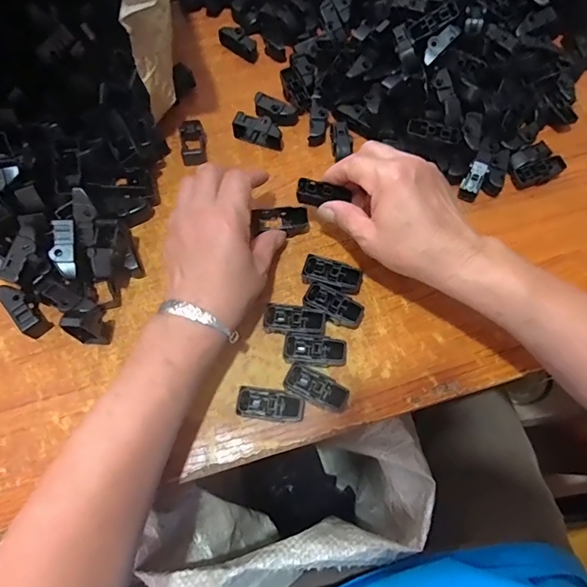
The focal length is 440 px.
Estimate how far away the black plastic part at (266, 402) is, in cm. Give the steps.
Endpoints: (236, 400), (304, 409)
Actual span ≈ 5.3 cm
Span in pixels = √((304 − 236)² + (409 − 400)²) = 69 px
Distance from the camera = focal length × actual span ÷ span in pixels = 440 × 5.3 ÷ 69 = 33.8 cm
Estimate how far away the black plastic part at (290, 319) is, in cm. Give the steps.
Endpoints: (263, 317), (325, 323)
Actual span ≈ 5.2 cm
Span in pixels = √((325 − 263)² + (323 − 317)²) = 62 px
Distance from the camera = focal length × actual span ÷ span in pixels = 440 × 5.2 ÷ 62 = 36.9 cm
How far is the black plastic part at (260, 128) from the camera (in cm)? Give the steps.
Endpoints: (232, 123), (281, 137)
Actual span ≈ 5.0 cm
Span in pixels = √((281 − 232)² + (137 − 123)²) = 51 px
Distance from the camera = focal length × actual span ÷ span in pixels = 440 × 5.0 ÷ 51 = 43.1 cm
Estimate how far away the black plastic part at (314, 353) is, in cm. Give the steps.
Endpoints: (283, 348), (346, 353)
Actual span ≈ 5.2 cm
Span in pixels = √((346 − 283)² + (353 − 348)²) = 63 px
Distance from the camera = focal length × actual span ÷ span in pixels = 440 × 5.2 ÷ 63 = 36.3 cm
